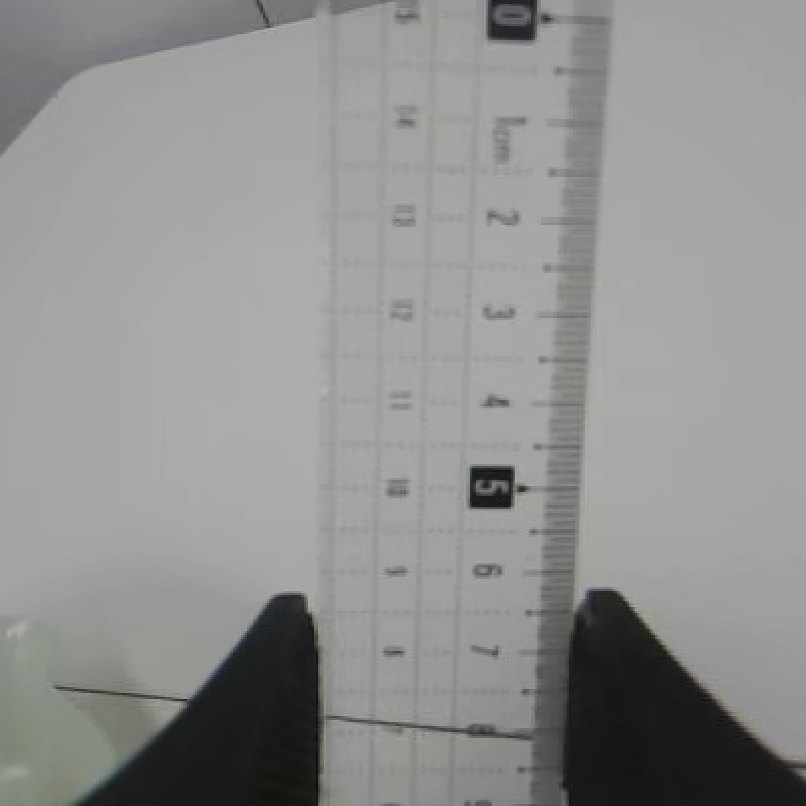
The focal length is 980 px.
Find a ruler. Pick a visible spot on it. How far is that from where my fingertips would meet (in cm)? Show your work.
Where the fingertips would meet: at (438, 620), depth ≈ 12.1 cm
Ruler: at (465, 91), depth ≈ 11.0 cm
Forward = object depth - fingertip depth = 11.0 - 12.1 = -1.1 cm
Right of the fingertips ≈ 0.3 cm
Down from the fingertips ≈ -6.1 cm
Total distance = √(forward² + right² + down²) = √((-1.1)² + 0.3² + (-6.1)²) = 6.2 cm
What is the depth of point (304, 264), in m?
0.59
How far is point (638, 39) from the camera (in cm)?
64.5
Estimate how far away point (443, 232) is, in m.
0.11
